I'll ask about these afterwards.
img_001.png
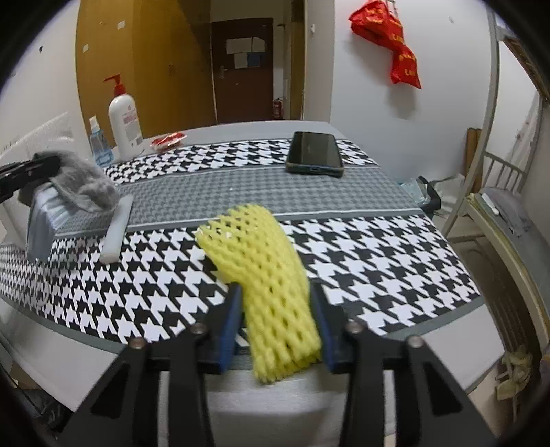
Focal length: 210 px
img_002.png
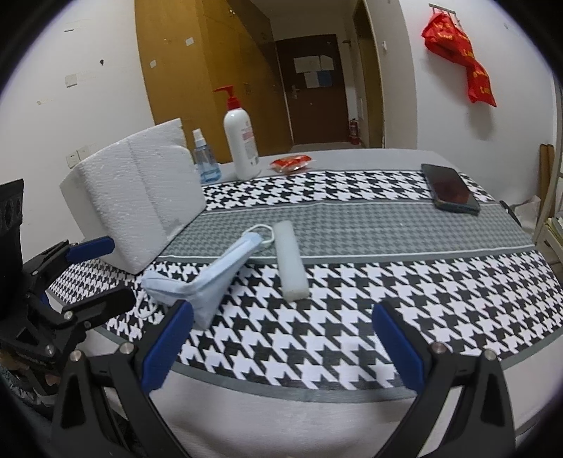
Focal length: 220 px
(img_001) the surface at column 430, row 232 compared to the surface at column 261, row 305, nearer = surface at column 261, row 305
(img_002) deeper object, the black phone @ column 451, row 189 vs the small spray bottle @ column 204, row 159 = small spray bottle
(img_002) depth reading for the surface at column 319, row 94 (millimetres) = 3044
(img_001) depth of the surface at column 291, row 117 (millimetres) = 2518
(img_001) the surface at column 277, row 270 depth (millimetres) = 117
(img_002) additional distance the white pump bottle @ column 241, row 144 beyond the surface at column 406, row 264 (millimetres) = 198
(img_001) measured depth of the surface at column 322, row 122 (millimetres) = 490
